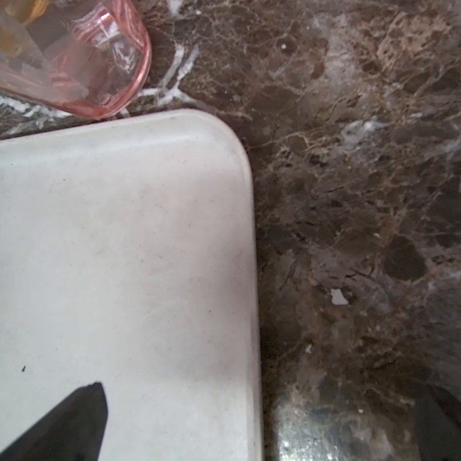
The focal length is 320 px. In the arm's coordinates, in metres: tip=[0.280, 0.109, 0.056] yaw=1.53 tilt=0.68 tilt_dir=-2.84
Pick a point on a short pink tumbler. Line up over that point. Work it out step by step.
Short pink tumbler: pixel (1, 0)
Going straight down, the gripper lands at: (287, 364)
Offset right in the picture ≈ -0.075 m
Offset up in the picture ≈ 0.113 m
Picture right, in the arm's axes = (cos(yaw), sin(yaw)) = (cos(1.53), sin(1.53)) = (0.041, 0.999)
Picture up, in the arm's axes = (-sin(yaw), cos(yaw)) = (-0.999, 0.041)
Move = offset right · picture right + offset up · picture up = -0.075 · (0.041, 0.999) + 0.113 · (-0.999, 0.041) = (-0.116, -0.070) m
Goal = tip + move = (0.280, 0.109) + (-0.116, -0.070) = (0.164, 0.039) m
Length of the move = √((-0.116)² + (-0.070)²) = 0.135 m
Already lined up (within 0.02 m)? 0.135 ≥ 0.02, so no
